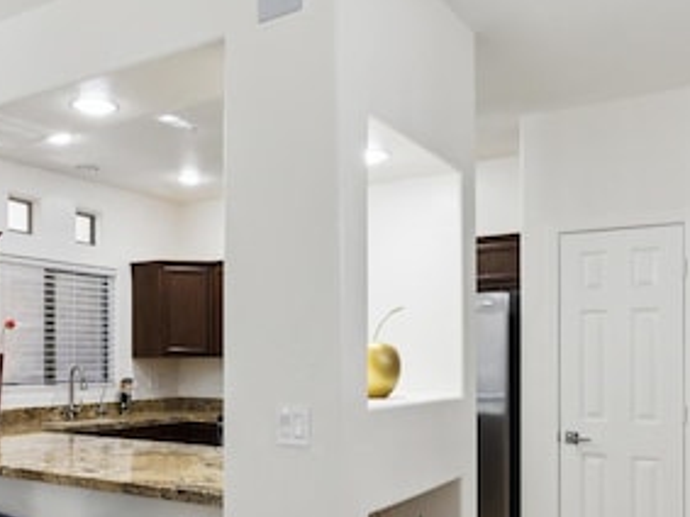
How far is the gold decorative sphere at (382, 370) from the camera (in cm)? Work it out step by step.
Edges: (382, 342), (382, 399)
Physical size: about 22.2 cm
Apparent size = 399 - 342 = 57 px
Focal length: about 780 px
Depth = focal length * physical size / apparent size = 780 * 22.2 / 57 = 303.8 cm
